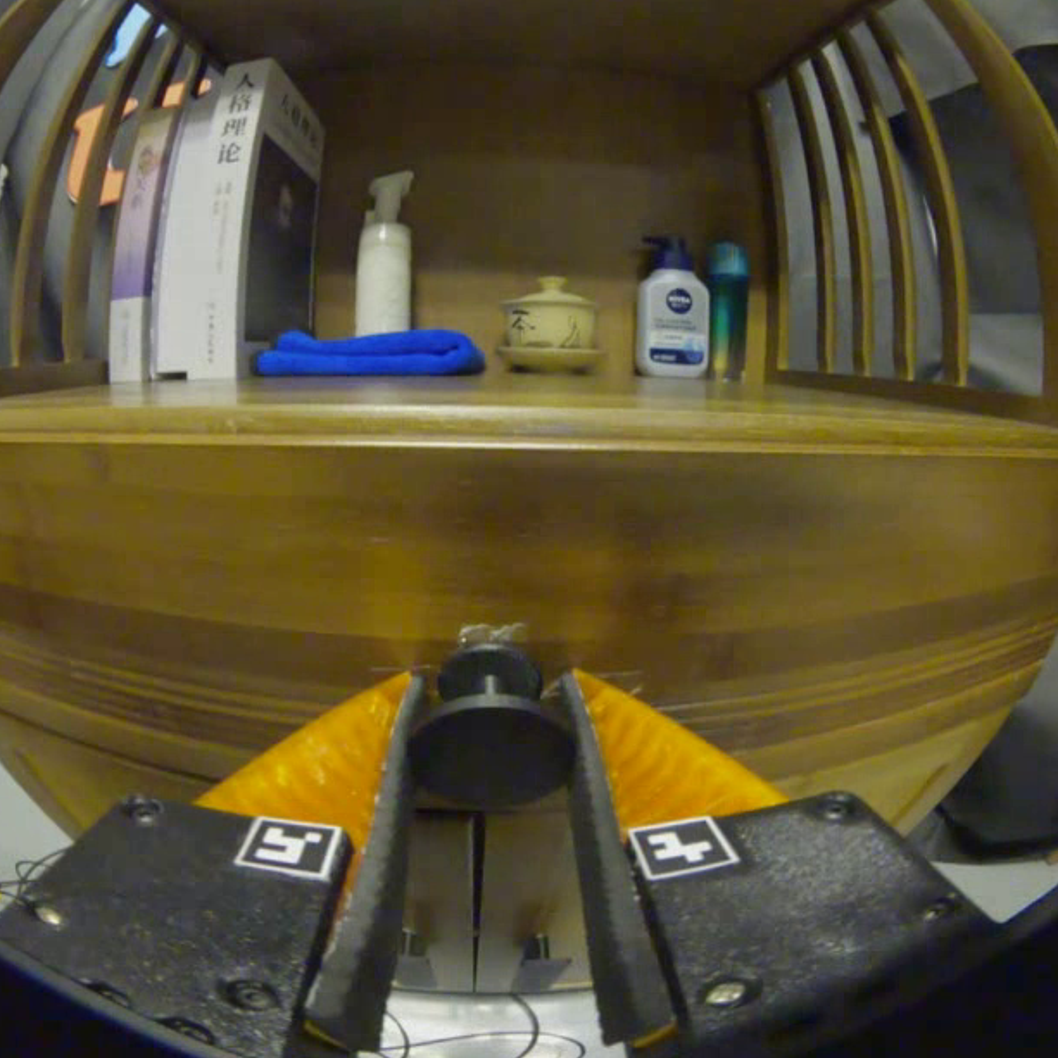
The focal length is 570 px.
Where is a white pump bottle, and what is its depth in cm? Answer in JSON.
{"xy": [672, 309], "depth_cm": 43.5}
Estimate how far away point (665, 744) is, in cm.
10.2
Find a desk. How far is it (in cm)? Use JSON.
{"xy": [485, 411], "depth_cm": 13.5}
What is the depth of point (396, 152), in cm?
43.2
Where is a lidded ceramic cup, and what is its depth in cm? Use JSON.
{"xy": [549, 321], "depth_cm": 39.8}
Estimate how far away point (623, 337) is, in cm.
47.6
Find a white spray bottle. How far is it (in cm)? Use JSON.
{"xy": [384, 256], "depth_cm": 41.2}
